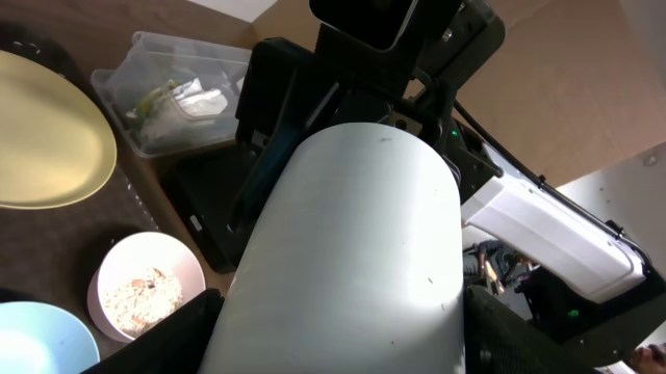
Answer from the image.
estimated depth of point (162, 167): 49.0 cm
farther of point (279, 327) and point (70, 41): point (70, 41)
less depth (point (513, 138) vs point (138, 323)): point (138, 323)
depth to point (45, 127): 37.5 cm
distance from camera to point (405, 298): 7.1 cm
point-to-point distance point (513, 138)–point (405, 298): 78.5 cm
